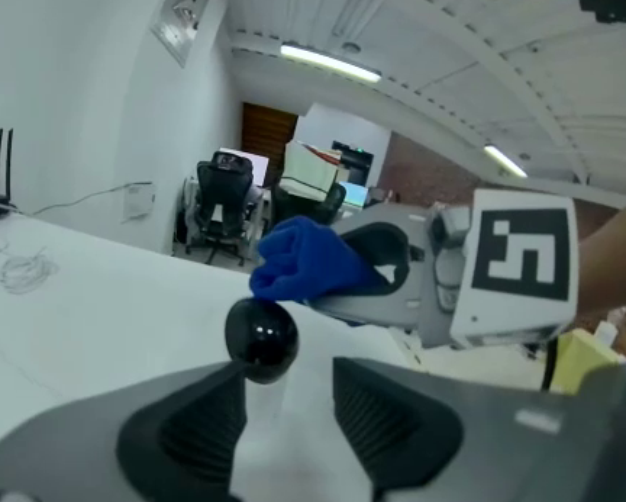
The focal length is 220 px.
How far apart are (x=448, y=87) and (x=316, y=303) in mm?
3641

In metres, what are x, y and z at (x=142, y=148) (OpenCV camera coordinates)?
(-0.900, -0.567, 0.899)

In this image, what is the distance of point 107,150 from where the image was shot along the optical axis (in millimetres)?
645

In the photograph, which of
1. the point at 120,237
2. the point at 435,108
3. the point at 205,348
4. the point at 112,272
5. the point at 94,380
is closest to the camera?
the point at 94,380

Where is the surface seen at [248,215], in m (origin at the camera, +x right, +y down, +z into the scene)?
(-0.620, -0.350, 2.033)

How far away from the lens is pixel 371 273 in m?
0.198

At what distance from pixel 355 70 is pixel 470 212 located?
2.782 meters

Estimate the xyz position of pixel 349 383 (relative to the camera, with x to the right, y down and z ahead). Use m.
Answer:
(0.020, 0.066, 0.100)

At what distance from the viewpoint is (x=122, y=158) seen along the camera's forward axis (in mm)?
751

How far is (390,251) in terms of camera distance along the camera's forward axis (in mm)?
200

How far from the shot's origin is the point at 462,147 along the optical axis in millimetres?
3519

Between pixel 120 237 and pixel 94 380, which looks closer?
pixel 94 380

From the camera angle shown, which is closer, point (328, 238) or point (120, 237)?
point (328, 238)

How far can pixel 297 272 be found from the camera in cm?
14.8

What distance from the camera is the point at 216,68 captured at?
1955mm

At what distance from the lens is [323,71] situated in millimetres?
2726

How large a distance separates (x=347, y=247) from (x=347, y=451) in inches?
7.26

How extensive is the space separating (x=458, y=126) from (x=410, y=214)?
434.1cm

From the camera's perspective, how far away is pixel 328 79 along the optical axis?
2801 mm

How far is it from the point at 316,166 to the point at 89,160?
1.139m

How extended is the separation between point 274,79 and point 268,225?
8.839ft

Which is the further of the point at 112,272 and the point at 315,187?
the point at 315,187

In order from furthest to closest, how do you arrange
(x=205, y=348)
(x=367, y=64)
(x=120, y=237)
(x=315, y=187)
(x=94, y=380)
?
(x=367, y=64)
(x=315, y=187)
(x=120, y=237)
(x=205, y=348)
(x=94, y=380)
